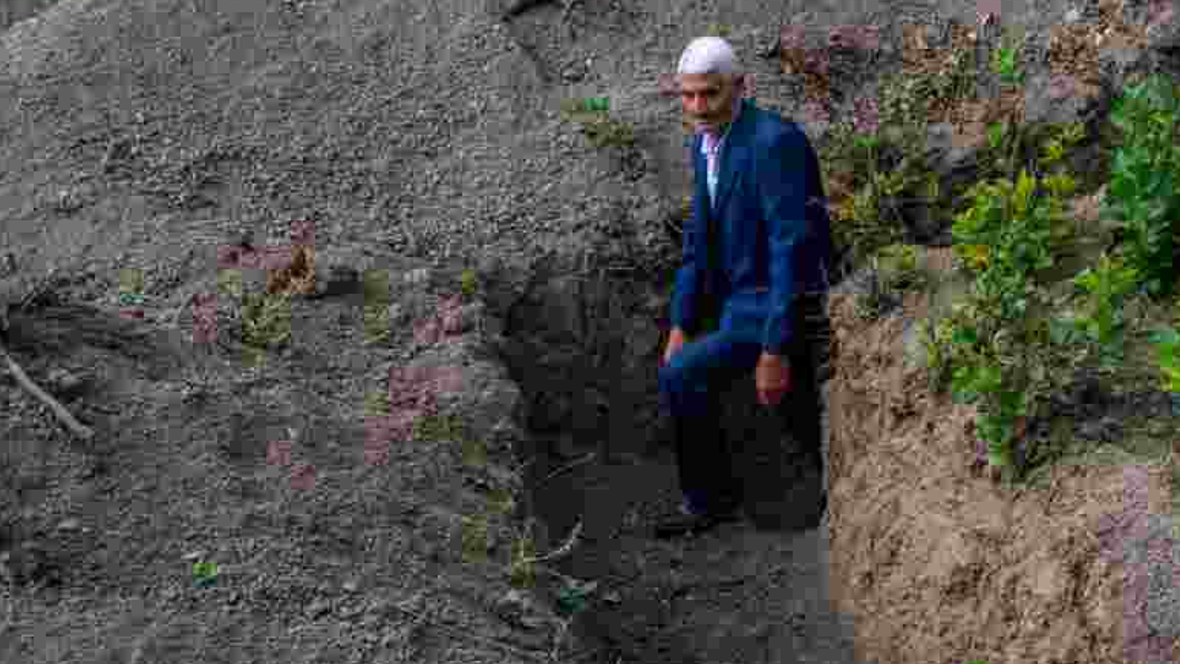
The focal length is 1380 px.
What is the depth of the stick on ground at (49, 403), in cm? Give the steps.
Edge pixels: (3, 359), (92, 439)
Physical size ≈ 31.6 cm
Size in pixels = √((92 − 3)² + (439 − 359)²) = 120 px
Distance = focal length × physical size / size in pixels = 1380 × 31.6 / 120 = 363.4 cm
